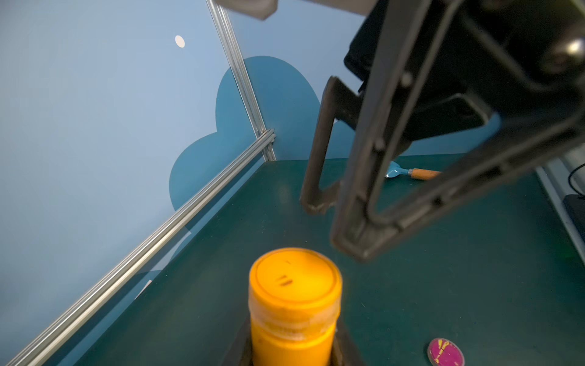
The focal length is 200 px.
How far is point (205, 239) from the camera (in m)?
0.526
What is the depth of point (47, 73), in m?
0.333
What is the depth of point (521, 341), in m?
0.233
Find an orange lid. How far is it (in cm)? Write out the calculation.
Position in the image: (295, 278)
Opposite edges: (249, 292), (340, 295)
Span in the image = sqrt((340 - 249)**2 + (295 - 292)**2) = 91 px
Physical span ~ 2.9 cm
Depth = focal length * physical span / span in the image = 200 * 2.9 / 91 = 6.4 cm
